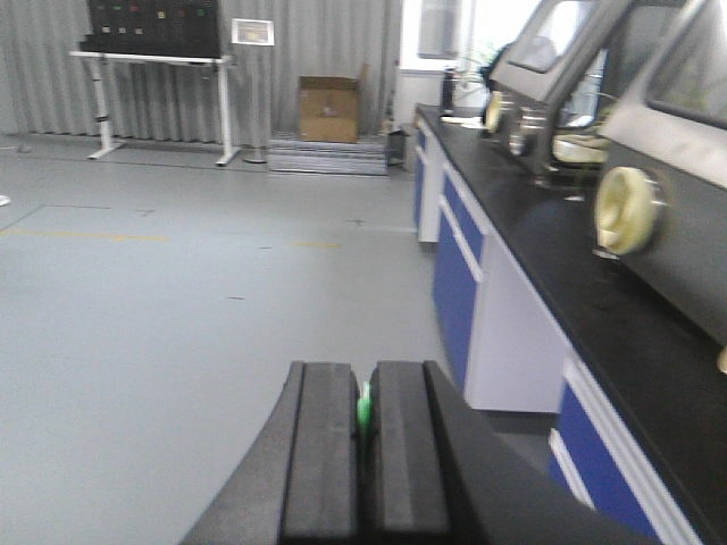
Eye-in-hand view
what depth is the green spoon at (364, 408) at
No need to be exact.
The green spoon at (364, 408) appears at a camera distance of 11 cm.
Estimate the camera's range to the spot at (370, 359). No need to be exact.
In camera coordinates, the spot at (370, 359) has a depth of 205 cm.
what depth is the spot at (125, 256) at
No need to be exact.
The spot at (125, 256) is at a depth of 278 cm.
